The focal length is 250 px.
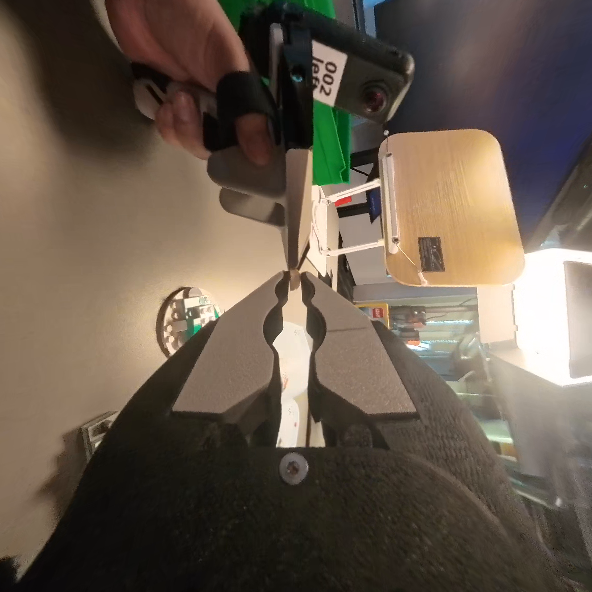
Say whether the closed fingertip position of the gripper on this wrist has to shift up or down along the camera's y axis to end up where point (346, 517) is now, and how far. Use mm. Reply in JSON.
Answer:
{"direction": "down", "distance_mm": 52}

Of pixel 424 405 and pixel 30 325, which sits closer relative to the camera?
pixel 424 405

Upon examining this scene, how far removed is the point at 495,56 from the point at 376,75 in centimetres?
137.3

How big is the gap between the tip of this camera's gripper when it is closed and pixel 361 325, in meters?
0.069

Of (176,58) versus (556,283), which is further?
(556,283)

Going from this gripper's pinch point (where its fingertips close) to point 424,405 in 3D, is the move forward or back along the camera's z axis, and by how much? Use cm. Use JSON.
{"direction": "back", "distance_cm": 8.7}

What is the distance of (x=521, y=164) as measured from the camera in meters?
1.341

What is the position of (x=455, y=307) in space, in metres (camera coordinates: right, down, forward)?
(0.444, 0.031, 0.693)

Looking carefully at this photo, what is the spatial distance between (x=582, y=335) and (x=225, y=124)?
546 mm

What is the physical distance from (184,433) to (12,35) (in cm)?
19.9

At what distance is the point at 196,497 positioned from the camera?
0.152ft

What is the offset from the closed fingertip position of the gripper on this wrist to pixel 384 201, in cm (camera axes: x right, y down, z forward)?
(17.6, -17.3, 33.6)

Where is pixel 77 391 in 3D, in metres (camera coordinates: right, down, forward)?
(-0.116, 0.051, 0.132)

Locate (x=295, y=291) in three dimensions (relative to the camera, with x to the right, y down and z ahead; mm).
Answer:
(-1, -8, 429)

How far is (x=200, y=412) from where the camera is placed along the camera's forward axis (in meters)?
0.065

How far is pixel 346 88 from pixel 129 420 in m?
0.244

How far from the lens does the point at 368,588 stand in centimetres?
3.7

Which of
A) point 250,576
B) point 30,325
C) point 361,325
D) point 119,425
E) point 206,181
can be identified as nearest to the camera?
point 250,576

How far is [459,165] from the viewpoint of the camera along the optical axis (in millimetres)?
498

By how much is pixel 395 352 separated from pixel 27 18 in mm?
232

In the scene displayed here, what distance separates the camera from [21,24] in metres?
0.121

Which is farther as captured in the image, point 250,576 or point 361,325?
point 361,325

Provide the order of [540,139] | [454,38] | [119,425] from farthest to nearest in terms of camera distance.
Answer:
[540,139] > [454,38] > [119,425]

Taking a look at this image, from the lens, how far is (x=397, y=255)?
0.461 metres

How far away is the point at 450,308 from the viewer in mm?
698

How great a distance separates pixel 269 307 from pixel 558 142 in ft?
6.220

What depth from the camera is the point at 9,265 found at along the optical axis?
0.366 feet
